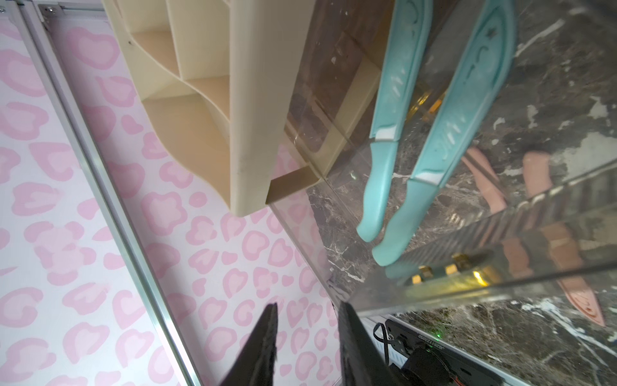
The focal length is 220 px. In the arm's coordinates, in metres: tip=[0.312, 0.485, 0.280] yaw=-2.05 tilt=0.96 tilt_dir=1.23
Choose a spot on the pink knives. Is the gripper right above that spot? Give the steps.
Pink knives: at (534, 173)
Spot straight below the gripper: (517, 161)
Offset right in the image ≈ 0.017 m
Offset up in the image ≈ -0.004 m
Image right, in the arm's axes = (cos(yaw), sin(yaw)) = (cos(-2.05), sin(-2.05)) = (-0.461, -0.887)
Image up, in the arm's axes = (-sin(yaw), cos(yaw)) = (0.887, -0.461)
Move = offset right · image right + offset up · image up = 0.017 · (-0.461, -0.887) + (-0.004) · (0.887, -0.461) = (-0.011, -0.013) m
New position = tip + move = (0.312, 0.485) + (-0.011, -0.013) = (0.301, 0.472) m
Distance to move = √((-0.011)² + (-0.013)²) = 0.017 m
Lined up (within 0.02 m)? 0.017 < 0.02, so yes
